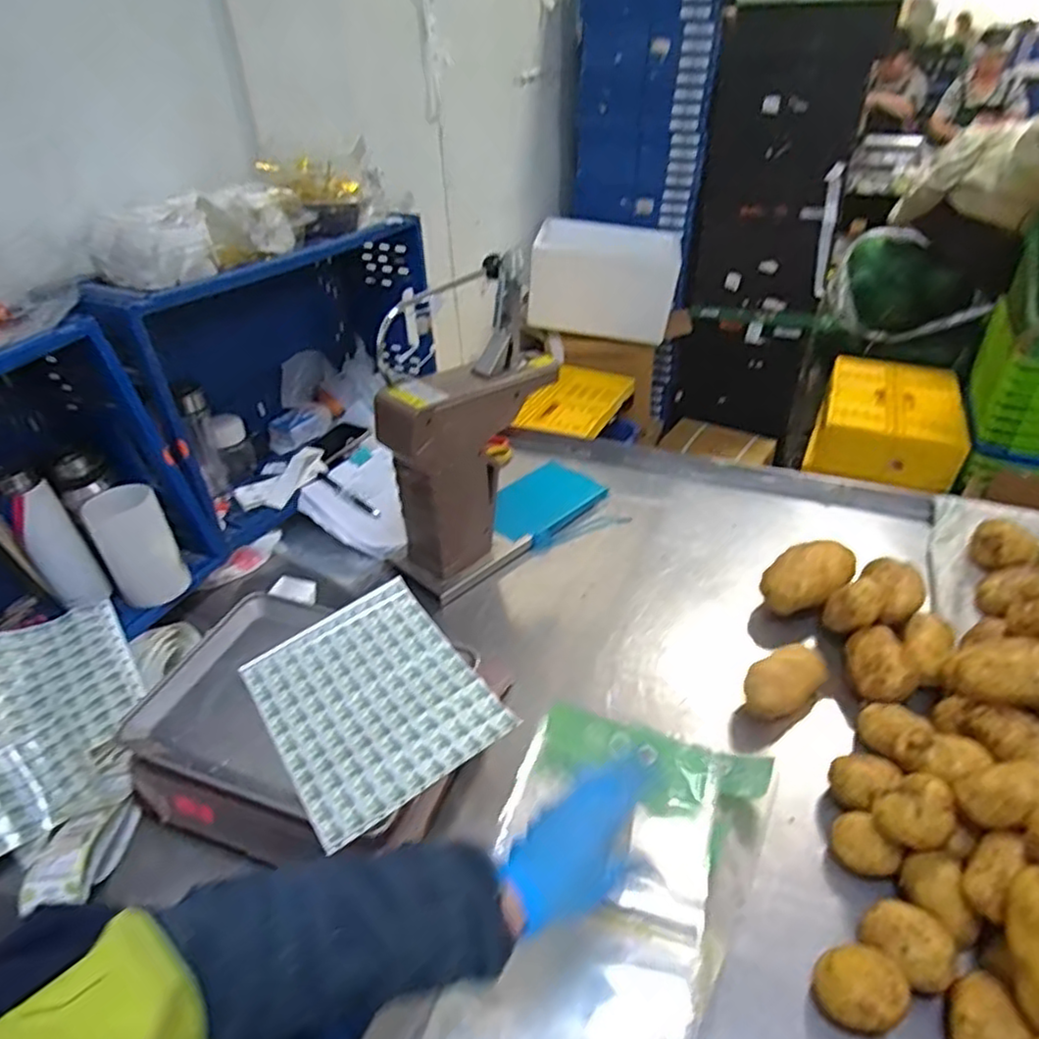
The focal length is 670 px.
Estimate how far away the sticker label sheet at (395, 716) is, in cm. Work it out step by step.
Endpoints: (294, 791), (475, 669)
True span ≈ 23.5 cm
Span in the image = √((475 - 294)² + (791 - 669)²) = 218 px
Depth = focal length × true span / span in the image = 670 × 23.5 / 218 = 72.2 cm
